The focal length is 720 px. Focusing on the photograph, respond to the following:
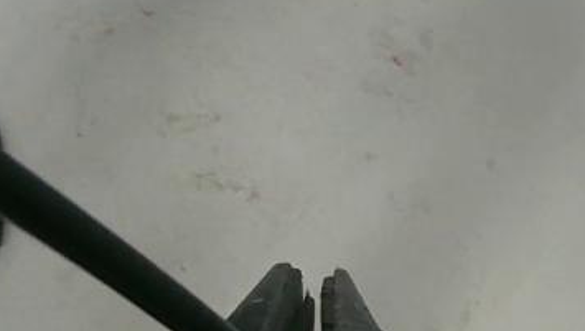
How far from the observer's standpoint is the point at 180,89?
0.315 metres

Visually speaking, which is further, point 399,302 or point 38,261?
point 399,302

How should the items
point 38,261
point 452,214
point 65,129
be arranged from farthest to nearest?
point 452,214, point 65,129, point 38,261

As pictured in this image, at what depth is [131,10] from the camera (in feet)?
1.059

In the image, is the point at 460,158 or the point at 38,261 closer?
the point at 38,261

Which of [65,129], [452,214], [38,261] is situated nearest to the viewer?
[38,261]

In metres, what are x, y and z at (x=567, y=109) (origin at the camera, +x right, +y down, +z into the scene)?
(0.140, -0.028, 0.356)

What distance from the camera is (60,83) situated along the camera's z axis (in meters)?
0.304

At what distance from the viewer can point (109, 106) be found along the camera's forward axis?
0.305 metres

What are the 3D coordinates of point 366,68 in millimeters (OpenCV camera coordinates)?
(36, -46, 339)

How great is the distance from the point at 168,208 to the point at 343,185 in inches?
3.00

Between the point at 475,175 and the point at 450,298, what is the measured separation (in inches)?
2.41

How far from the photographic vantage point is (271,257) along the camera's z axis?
29.6 centimetres

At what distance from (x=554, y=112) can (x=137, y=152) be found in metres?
0.204

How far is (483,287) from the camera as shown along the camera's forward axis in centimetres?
31.1

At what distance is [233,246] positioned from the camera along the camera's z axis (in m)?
0.295

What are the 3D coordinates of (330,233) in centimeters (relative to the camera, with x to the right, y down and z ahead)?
(1.7, 2.9, 30.6)

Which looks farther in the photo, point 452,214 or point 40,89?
point 452,214

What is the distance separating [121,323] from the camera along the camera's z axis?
275 millimetres

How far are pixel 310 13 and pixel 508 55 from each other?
10.4cm

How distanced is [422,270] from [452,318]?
0.079 feet

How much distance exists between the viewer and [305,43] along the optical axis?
0.336 meters

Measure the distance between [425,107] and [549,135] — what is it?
2.60 inches
